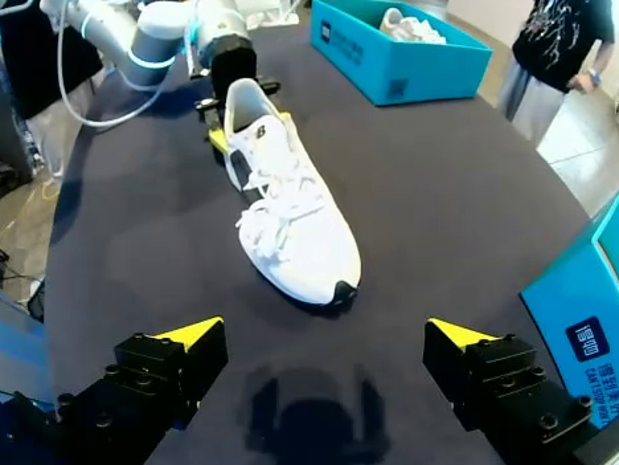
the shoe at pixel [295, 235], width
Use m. 0.095 m.
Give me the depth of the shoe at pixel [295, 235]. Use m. 0.254 m.
